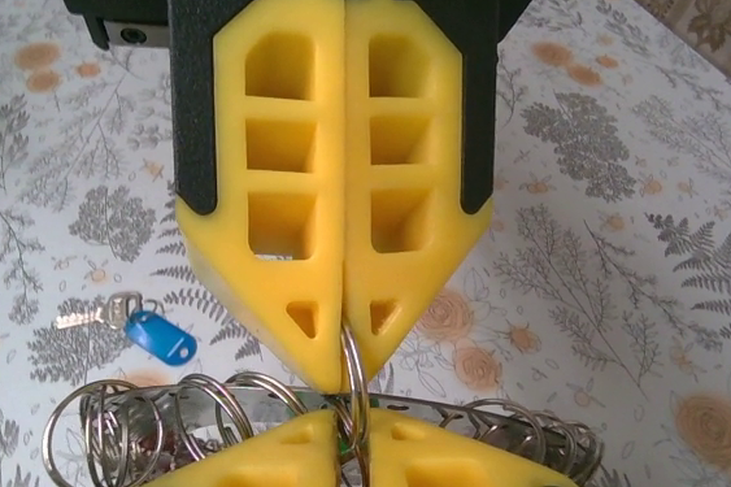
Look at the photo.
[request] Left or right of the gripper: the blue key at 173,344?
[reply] Left.
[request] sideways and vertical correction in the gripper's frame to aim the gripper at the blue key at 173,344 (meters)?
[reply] 0.105 m left, then 0.117 m down.
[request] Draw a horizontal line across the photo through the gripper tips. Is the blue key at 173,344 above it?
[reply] Yes.
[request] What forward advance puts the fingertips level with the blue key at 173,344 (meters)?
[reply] 0.184 m.
